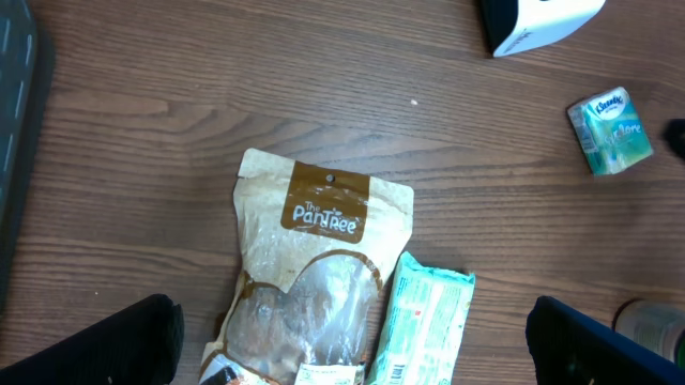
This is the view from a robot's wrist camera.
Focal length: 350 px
The point at (93, 319) appears at a camera distance of 28 cm.
The point at (374, 322) is at a depth of 32 cm.
The additional distance from the camera to the point at (644, 330), beyond the point at (579, 345), is 27 cm.
